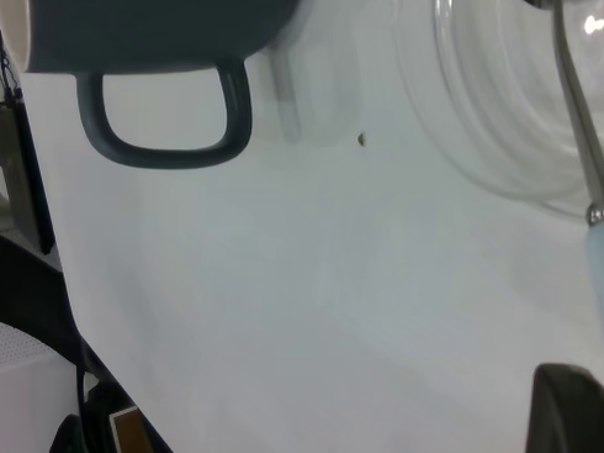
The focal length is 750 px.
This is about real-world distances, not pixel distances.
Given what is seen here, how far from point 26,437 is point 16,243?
2.853ft

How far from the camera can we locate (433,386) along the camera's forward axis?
234 millimetres

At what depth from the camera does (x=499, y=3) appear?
0.555ft

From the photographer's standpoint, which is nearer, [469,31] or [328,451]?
[469,31]

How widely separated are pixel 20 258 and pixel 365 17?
2.312 meters

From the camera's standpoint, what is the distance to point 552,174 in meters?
0.168

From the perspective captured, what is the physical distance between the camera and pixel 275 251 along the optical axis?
1.039ft

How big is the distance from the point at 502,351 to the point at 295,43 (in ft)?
0.409

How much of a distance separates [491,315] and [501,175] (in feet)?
0.131

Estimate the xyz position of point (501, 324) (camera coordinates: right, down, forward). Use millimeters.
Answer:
(52, 26, 197)

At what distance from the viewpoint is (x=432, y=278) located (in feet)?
0.723

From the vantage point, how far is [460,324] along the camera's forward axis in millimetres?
214

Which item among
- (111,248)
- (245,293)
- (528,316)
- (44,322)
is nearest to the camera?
(528,316)

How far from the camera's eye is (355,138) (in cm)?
23.8

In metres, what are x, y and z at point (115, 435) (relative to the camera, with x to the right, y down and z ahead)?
(-0.669, 0.748, 2.730)

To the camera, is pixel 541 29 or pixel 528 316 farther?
pixel 528 316

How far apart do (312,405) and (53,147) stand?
48.2cm

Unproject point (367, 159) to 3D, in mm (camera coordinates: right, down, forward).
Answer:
(21, -21, 235)

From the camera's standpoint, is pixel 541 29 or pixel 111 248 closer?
pixel 541 29

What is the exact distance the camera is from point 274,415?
367 millimetres

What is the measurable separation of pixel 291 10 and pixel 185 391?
320mm

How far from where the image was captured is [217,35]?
0.792ft

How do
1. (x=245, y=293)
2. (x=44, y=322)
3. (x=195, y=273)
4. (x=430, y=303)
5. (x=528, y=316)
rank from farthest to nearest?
1. (x=44, y=322)
2. (x=195, y=273)
3. (x=245, y=293)
4. (x=430, y=303)
5. (x=528, y=316)
